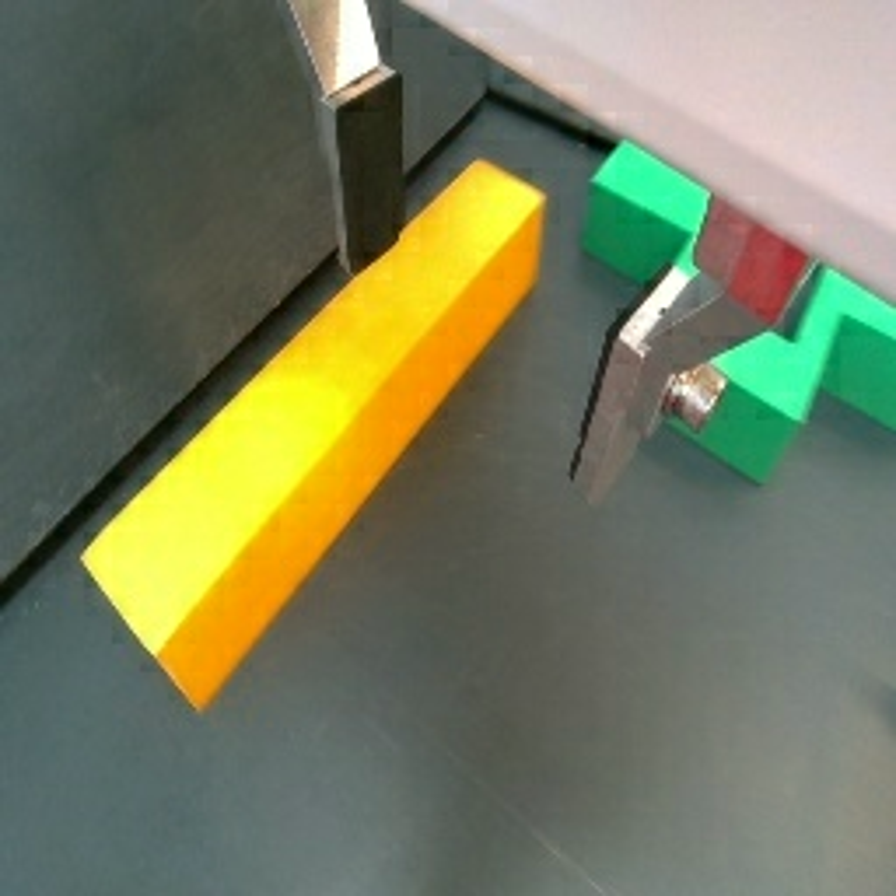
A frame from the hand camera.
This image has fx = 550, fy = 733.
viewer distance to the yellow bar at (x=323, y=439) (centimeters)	17.8
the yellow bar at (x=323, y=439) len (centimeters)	19.8
